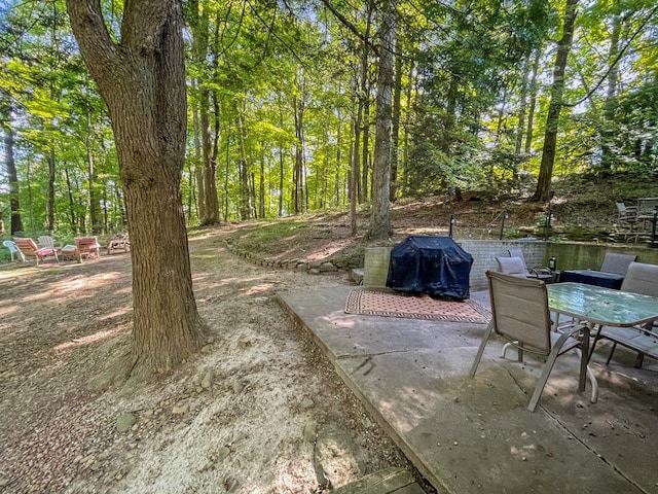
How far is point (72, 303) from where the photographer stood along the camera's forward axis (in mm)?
4484

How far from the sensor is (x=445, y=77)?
3.87m

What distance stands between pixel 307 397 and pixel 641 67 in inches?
451

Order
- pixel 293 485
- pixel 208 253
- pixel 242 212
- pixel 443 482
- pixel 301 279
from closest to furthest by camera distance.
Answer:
pixel 443 482
pixel 293 485
pixel 301 279
pixel 208 253
pixel 242 212

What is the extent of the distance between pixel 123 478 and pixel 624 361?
399 centimetres

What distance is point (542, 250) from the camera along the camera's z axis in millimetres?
5832

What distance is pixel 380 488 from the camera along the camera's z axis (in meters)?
1.40

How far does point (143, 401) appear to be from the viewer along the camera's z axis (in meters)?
2.36

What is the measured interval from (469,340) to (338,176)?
1645 centimetres

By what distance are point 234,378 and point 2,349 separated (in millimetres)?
2952

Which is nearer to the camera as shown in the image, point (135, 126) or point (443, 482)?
point (443, 482)

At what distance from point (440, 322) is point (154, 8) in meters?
4.07

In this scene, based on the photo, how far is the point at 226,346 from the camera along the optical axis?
9.53 ft

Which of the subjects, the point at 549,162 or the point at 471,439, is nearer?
the point at 471,439

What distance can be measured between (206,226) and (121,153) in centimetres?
1008

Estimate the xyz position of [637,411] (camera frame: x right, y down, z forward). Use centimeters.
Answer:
(198, 105, 181)

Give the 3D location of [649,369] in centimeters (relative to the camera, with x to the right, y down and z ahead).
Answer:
(267, 102, 237)

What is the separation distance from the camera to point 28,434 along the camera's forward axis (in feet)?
7.13

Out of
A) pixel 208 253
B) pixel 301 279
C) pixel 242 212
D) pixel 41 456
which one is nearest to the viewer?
pixel 41 456

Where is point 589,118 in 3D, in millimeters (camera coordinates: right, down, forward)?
(6333, -3110, 6891)

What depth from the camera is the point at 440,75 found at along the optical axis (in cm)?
388

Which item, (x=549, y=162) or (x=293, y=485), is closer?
(x=293, y=485)

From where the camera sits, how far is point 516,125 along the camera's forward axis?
941 centimetres
